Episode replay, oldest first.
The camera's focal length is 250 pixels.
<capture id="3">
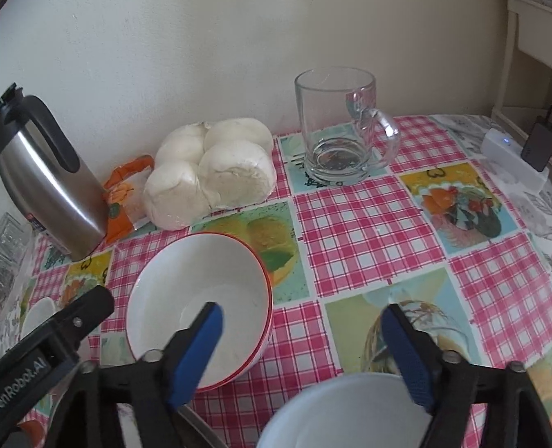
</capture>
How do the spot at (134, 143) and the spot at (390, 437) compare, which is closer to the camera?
the spot at (390, 437)
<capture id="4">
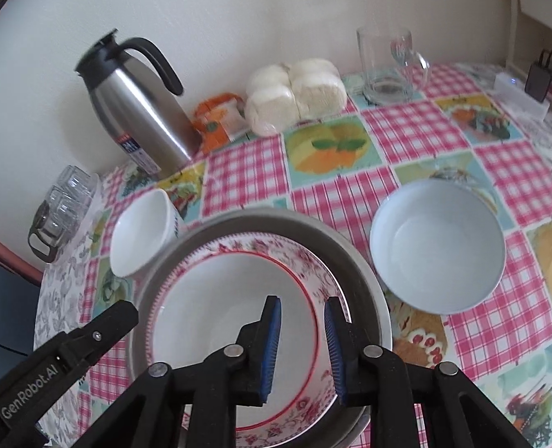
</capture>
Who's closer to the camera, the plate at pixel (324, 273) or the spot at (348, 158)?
the plate at pixel (324, 273)
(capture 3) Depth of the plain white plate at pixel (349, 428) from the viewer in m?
0.11 m
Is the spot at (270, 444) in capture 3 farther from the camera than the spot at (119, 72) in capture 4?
nope
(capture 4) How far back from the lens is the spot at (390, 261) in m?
0.18 m
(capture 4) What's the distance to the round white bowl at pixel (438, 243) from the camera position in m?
0.18 m
